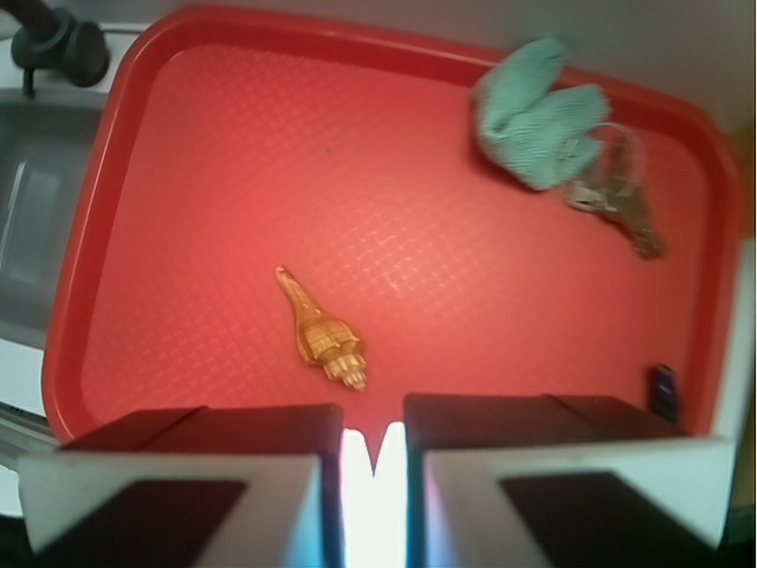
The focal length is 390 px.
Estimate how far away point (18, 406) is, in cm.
25.1
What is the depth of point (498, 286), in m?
0.24
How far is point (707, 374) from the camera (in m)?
0.22
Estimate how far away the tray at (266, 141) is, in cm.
24.2
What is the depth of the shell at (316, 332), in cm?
21.9
